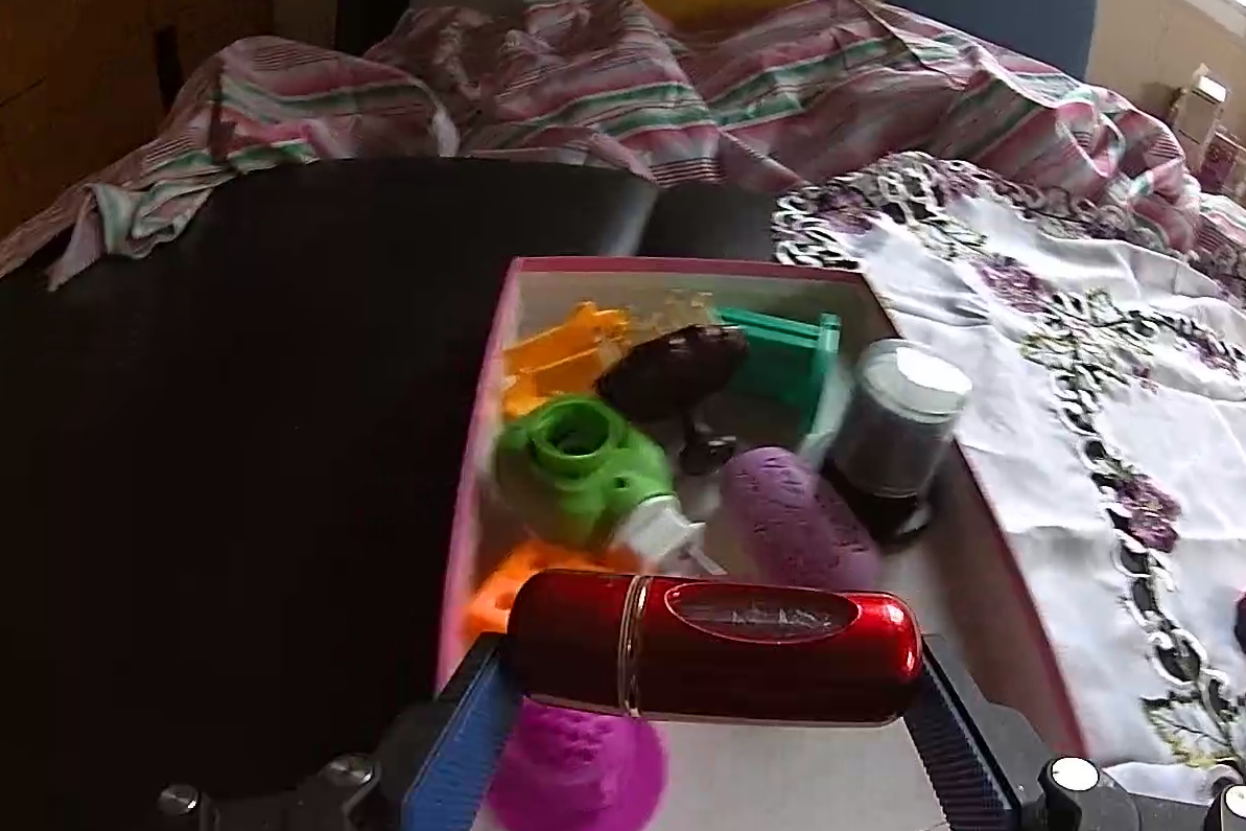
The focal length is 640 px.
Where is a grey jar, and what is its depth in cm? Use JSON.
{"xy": [897, 419], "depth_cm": 21.3}
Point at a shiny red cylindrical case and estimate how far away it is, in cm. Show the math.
Pixel: (714, 646)
Endpoints: (707, 721), (718, 580)
Size in pixels = √((718 − 707)² + (721 − 580)²) = 141 px
Actual size ≈ 2.4 cm
Distance = focal length × actual size / size in pixels = 640 × 2.4 / 141 = 10.9 cm
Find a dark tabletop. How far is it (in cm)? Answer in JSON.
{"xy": [171, 492], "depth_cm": 22.0}
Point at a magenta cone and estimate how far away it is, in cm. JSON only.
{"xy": [579, 772], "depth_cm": 14.8}
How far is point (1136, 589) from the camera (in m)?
0.259
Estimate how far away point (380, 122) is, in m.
0.506
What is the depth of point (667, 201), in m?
0.448
